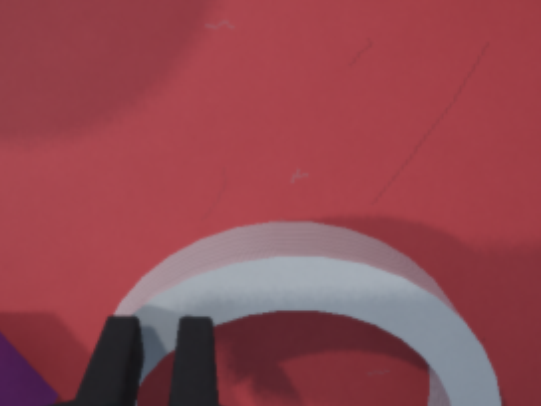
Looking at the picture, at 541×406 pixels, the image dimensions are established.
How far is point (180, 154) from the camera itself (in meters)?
0.143

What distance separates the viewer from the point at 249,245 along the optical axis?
134 mm

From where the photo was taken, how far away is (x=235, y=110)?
0.141 m

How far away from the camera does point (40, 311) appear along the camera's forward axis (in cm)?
15.2

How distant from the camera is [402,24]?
5.42 inches

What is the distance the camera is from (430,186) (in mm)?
147

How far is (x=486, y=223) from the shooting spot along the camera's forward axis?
150 mm

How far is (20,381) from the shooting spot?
147mm

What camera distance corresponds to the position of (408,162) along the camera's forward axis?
146 millimetres
